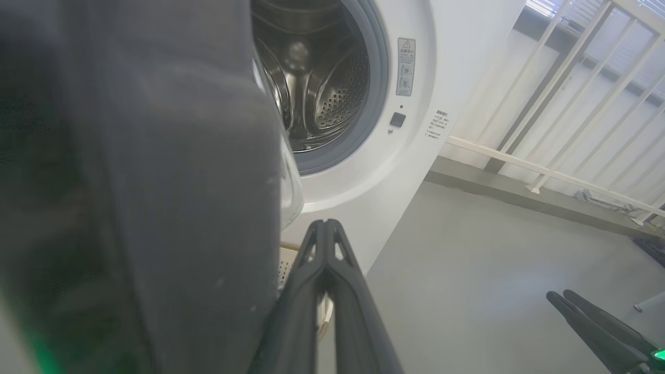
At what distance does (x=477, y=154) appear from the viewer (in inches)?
59.93

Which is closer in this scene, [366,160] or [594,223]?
[366,160]

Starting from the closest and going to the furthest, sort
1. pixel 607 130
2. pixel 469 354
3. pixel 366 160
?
1. pixel 366 160
2. pixel 469 354
3. pixel 607 130

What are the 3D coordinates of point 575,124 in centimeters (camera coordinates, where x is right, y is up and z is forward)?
(130.4, 29.3, 130.9)

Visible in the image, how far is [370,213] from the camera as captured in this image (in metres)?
0.526

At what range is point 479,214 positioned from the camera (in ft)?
4.018

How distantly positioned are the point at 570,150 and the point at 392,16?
1.546 meters

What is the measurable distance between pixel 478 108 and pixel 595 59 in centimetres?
54.5

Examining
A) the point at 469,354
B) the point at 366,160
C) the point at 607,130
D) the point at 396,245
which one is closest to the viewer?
the point at 366,160

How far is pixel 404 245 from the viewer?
885 mm

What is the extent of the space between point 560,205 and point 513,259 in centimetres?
76.0

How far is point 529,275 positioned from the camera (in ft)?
3.090

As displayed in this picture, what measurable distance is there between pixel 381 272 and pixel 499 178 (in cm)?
118.8

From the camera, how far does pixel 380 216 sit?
1.745ft

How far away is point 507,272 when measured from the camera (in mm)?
918

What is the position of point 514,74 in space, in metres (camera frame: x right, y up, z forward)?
(0.909, 0.524, 1.238)

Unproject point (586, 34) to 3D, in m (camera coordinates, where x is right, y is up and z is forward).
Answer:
(1.122, 0.639, 1.049)

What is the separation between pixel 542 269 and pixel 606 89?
3.272 ft

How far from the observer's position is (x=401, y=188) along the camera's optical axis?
0.490m

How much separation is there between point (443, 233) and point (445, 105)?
74.0 cm

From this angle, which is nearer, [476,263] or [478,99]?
[476,263]

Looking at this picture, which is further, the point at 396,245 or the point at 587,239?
the point at 587,239

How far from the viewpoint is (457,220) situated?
112.2cm
